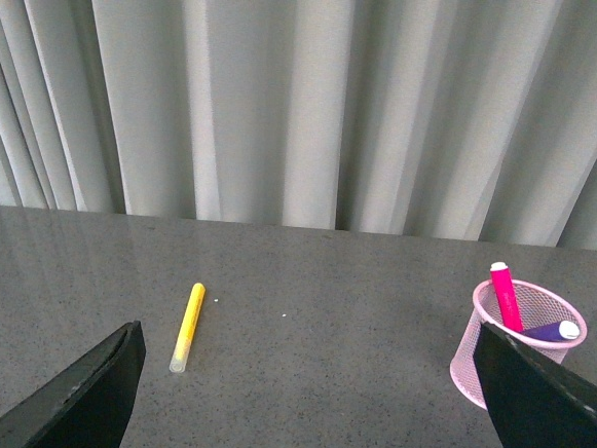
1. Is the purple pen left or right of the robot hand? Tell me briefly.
Confirmed: right.
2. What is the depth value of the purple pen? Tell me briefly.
Roughly 335 millimeters from the viewpoint.
